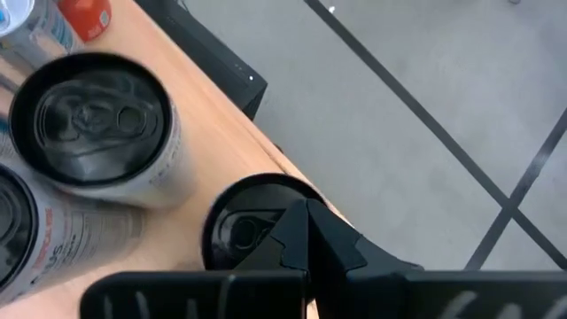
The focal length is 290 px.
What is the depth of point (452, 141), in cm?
155.7
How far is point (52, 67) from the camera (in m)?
0.109
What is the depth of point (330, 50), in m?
1.502
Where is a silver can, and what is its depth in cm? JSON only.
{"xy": [66, 231], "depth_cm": 11.0}
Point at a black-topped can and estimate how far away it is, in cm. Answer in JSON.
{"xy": [95, 125], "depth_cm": 10.9}
